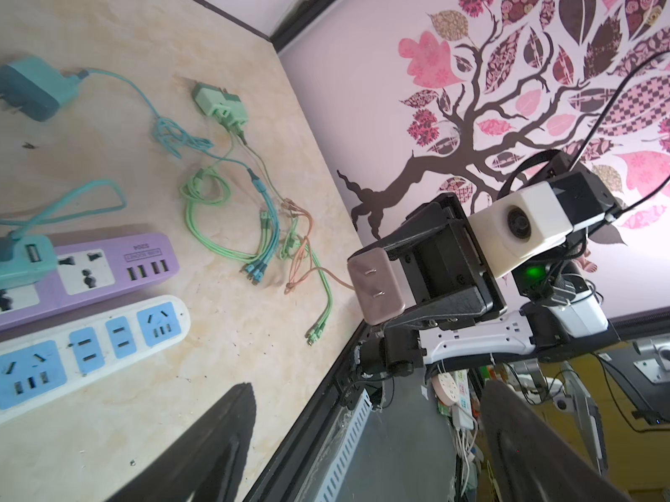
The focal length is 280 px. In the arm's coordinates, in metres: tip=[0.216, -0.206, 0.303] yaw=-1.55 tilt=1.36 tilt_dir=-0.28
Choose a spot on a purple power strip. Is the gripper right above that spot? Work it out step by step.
Purple power strip: at (104, 269)
Where the gripper would land: (51, 470)
Gap right in the image ≈ -0.052 m (measured parallel to the ground, though from here the point appears right of the landing spot)
Gap up in the image ≈ 0.133 m
Image right, in the arm's axes = (cos(yaw), sin(yaw)) = (cos(-1.55), sin(-1.55)) = (0.021, -1.000)
Image up, in the arm's axes = (-sin(yaw), cos(yaw)) = (1.000, 0.021)
Move = gap right × image right + gap up × image up = -0.052 × (0.021, -1.000) + 0.133 × (1.000, 0.021) = (0.132, 0.055) m
Goal = tip + move = (0.216, -0.206) + (0.132, 0.055) = (0.348, -0.151) m
Distance to move = √(0.132² + 0.055²) = 0.143 m
Lined up (within 0.02 m)? 0.143 ≥ 0.02, so no
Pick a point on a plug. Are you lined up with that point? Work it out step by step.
Plug: at (50, 95)
Where the gripper would land: (51, 470)
Gap right in the image ≈ -0.169 m
Gap up in the image ≈ 0.258 m
Image right, in the arm's axes = (cos(yaw), sin(yaw)) = (cos(-1.55), sin(-1.55)) = (0.021, -1.000)
Image up, in the arm's axes = (-sin(yaw), cos(yaw)) = (1.000, 0.021)
Move = gap right × image right + gap up × image up = -0.169 × (0.021, -1.000) + 0.258 × (1.000, 0.021) = (0.254, 0.174) m
Goal = tip + move = (0.216, -0.206) + (0.254, 0.174) = (0.470, -0.032) m
Distance to move = √(0.254² + 0.174²) = 0.308 m
Lined up (within 0.02 m)? 0.308 ≥ 0.02, so no
